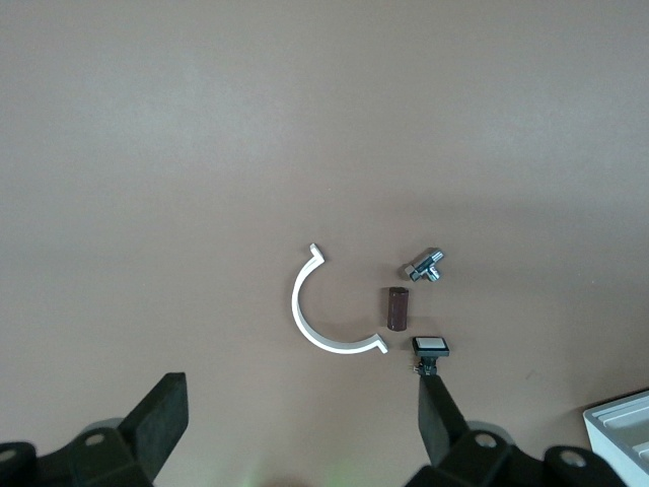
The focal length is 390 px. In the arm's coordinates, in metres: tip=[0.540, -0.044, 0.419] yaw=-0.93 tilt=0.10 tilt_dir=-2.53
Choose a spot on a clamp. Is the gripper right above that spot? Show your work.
Clamp: pixel (298, 307)
Going straight down, the gripper lands at: (321, 235)
Offset right in the image: about -0.038 m
Offset up in the image: about -0.111 m
Image right, in the arm's axes = (cos(yaw), sin(yaw)) = (cos(-0.93), sin(-0.93)) = (0.598, -0.802)
Image up, in the arm's axes = (-sin(yaw), cos(yaw)) = (0.802, 0.598)
Move = offset right * image right + offset up * image up = -0.038 * (0.598, -0.802) + (-0.111) * (0.802, 0.598) = (-0.112, -0.036) m
Goal = tip + move = (0.540, -0.044) + (-0.112, -0.036) = (0.428, -0.080) m
Distance to move = sqrt((-0.112)^2 + (-0.036)^2) = 0.118 m
Lined up (within 0.02 m)? 0.118 >= 0.02, so no
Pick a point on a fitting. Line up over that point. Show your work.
Fitting: pixel (424, 267)
Going straight down, the gripper lands at: (321, 235)
Offset right in the image: about 0.150 m
Offset up in the image: about -0.048 m
Image right, in the arm's axes = (cos(yaw), sin(yaw)) = (cos(-0.93), sin(-0.93)) = (0.598, -0.802)
Image up, in the arm's axes = (-sin(yaw), cos(yaw)) = (0.802, 0.598)
Move = offset right * image right + offset up * image up = 0.150 * (0.598, -0.802) + (-0.048) * (0.802, 0.598) = (0.051, -0.149) m
Goal = tip + move = (0.540, -0.044) + (0.051, -0.149) = (0.591, -0.193) m
Distance to move = sqrt(0.051^2 + (-0.149)^2) = 0.157 m
Lined up already (within 0.02 m)? 0.157 >= 0.02, so no
